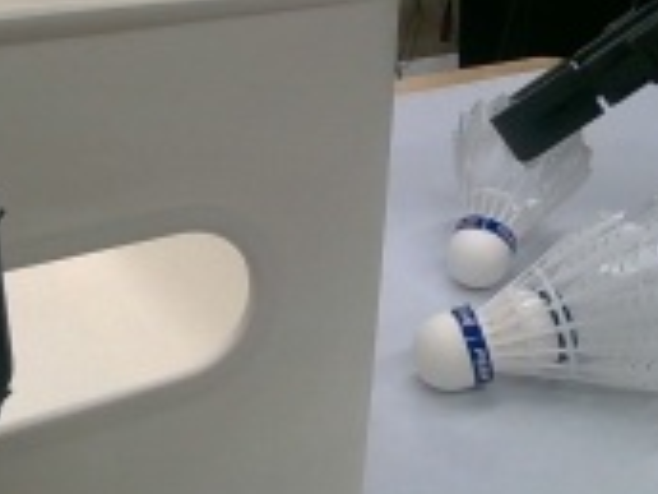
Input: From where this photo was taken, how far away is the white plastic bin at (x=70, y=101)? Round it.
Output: The depth is 11 cm.
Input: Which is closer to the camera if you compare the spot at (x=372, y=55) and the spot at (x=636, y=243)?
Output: Should be the spot at (x=372, y=55).
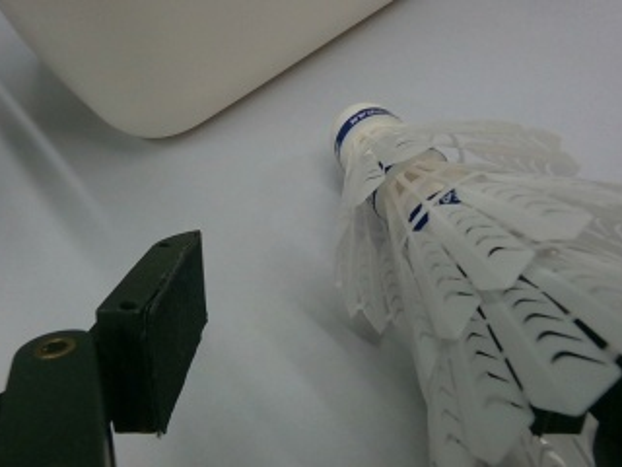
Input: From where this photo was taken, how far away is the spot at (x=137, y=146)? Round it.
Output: The depth is 19 cm.
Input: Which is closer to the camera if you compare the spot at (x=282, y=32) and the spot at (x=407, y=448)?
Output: Should be the spot at (x=407, y=448).
